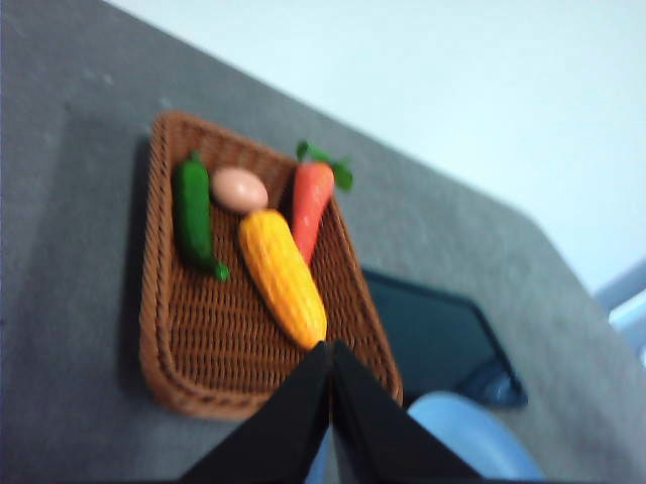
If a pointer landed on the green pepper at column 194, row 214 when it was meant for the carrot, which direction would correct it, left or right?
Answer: right
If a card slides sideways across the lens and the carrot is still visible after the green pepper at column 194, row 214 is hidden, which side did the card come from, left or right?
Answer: left
